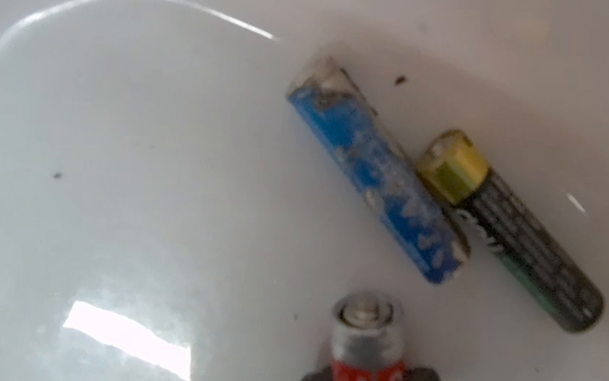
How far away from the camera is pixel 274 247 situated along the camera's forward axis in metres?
0.096

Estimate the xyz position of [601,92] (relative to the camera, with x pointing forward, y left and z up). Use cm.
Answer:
(8.7, -5.8, 1.8)

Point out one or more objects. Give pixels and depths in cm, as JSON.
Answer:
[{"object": "blue battery", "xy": [379, 190], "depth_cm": 8.1}, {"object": "black-and-gold battery", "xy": [516, 233], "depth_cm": 8.4}]

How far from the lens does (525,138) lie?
0.089 m

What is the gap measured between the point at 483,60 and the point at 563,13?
0.017 meters

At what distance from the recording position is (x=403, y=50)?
0.085 meters

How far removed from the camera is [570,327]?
9.2cm

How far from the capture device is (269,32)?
0.274ft

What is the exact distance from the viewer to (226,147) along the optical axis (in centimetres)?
8.9

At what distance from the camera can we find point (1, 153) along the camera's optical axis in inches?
3.52

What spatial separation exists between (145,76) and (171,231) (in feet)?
0.088

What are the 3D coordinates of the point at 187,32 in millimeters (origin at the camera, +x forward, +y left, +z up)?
(83, 20, 25)

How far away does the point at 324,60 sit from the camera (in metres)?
0.082

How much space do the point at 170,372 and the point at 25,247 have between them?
1.35 inches

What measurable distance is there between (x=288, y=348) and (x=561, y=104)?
0.070 metres
